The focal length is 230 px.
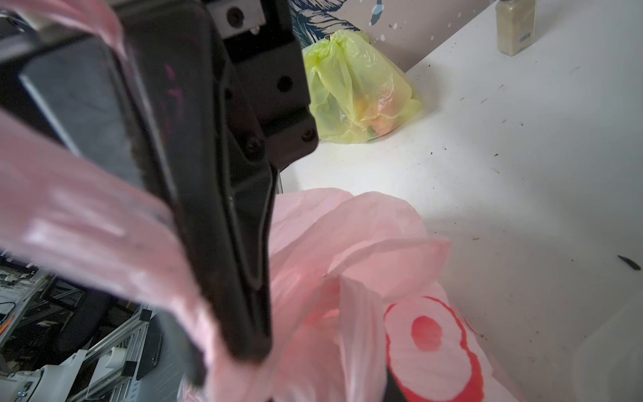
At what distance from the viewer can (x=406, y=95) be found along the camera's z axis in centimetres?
44.1

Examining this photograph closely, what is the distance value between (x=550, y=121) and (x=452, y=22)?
1.425ft

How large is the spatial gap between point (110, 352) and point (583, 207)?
1.100 meters

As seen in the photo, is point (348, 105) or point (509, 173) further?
point (348, 105)

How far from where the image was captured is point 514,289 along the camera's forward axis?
25.7 centimetres

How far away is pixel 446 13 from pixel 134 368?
1160mm

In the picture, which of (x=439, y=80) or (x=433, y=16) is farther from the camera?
(x=433, y=16)

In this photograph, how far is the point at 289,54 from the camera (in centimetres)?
9.1

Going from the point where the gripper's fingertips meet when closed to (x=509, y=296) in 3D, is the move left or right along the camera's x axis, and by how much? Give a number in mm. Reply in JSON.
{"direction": "right", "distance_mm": 212}

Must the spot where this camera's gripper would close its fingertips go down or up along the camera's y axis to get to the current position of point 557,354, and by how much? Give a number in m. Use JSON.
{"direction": "down", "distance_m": 0.089}

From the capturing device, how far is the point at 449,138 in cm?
40.8

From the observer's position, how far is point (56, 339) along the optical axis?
3.954ft

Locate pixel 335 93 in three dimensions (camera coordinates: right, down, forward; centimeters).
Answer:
(2.7, -20.4, 47.1)

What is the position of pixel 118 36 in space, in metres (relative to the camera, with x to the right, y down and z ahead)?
(-0.048, -0.036, 0.053)

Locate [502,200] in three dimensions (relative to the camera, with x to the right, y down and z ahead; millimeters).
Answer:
(247, 2, 309)

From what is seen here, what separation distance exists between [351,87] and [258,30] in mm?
405

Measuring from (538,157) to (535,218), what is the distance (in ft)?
0.292

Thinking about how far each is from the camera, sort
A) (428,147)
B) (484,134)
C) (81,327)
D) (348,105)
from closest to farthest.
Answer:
(484,134), (428,147), (348,105), (81,327)

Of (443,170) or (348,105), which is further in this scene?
(348,105)

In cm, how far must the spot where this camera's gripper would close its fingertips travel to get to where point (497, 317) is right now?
26.1

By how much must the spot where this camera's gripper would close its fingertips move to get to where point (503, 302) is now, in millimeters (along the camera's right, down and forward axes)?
(205, 60, 161)

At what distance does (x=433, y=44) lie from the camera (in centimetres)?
62.5

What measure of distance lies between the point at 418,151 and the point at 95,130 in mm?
451

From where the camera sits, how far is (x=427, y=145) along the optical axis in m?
0.426

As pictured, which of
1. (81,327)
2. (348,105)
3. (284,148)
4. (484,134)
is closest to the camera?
(284,148)

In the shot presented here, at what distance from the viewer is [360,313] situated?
7.1 cm

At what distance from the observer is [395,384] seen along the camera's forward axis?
0.204 ft
